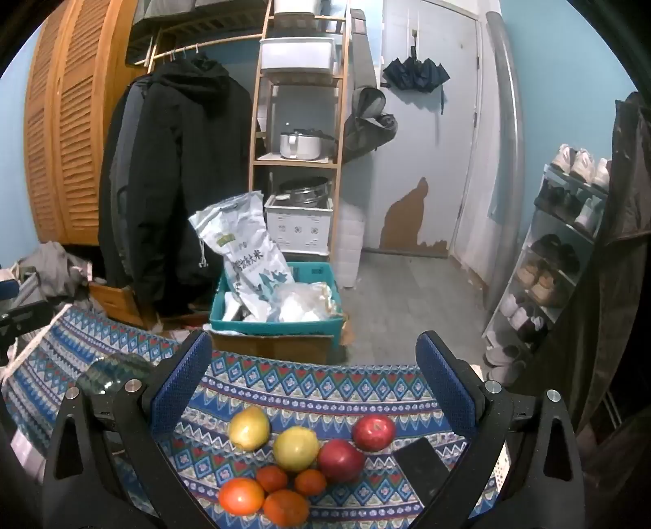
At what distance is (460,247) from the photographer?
5.438ft

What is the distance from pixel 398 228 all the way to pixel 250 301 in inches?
52.37

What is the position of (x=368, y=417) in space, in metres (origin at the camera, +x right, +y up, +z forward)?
(0.088, -0.252, 0.349)

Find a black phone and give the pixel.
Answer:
(423, 468)

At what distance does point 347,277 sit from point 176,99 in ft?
3.764

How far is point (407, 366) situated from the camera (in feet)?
1.553

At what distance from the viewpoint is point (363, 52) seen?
64.7 centimetres

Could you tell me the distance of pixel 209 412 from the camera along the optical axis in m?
0.357

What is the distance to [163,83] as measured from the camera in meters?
0.495

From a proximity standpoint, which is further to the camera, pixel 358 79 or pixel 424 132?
pixel 424 132

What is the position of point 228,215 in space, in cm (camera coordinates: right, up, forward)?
(-23.5, 13.1, 64.7)

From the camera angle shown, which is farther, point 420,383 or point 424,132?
point 424,132

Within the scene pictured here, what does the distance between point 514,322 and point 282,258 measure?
100.6 cm

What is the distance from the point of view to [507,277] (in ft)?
3.625

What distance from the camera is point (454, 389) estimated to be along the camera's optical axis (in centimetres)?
7.0

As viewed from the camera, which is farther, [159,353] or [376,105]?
[376,105]

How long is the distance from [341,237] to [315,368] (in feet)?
2.778

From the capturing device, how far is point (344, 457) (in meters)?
0.275
